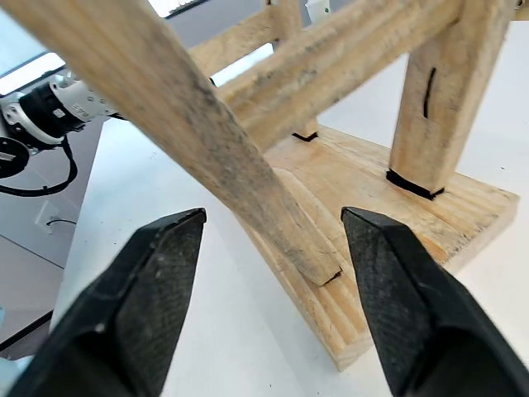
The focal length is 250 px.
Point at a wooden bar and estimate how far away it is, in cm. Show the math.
Location: (195, 130)
Edge pixels: (161, 147), (213, 89)
Apparent span = √((213 - 161)² + (147 - 89)²) = 78 px
True span ≈ 2.1 cm
Distance from the camera = focal length × true span / apparent span = 250 × 2.1 / 78 = 6.7 cm
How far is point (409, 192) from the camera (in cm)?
18.8
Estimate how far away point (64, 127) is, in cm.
31.1
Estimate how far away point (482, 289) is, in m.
0.144
